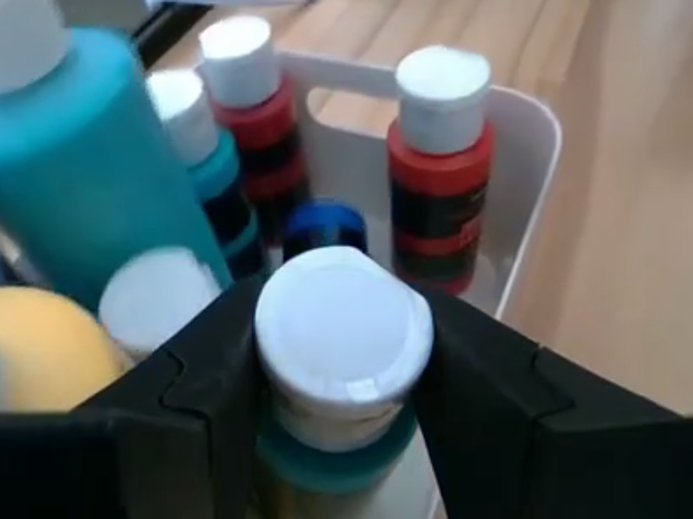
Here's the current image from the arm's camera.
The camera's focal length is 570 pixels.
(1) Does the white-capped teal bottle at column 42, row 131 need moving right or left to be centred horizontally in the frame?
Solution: right
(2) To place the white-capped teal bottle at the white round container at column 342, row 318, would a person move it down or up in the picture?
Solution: down
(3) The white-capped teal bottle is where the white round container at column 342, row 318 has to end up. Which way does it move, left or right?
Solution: left
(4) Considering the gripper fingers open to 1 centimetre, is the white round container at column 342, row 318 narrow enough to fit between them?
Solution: nope
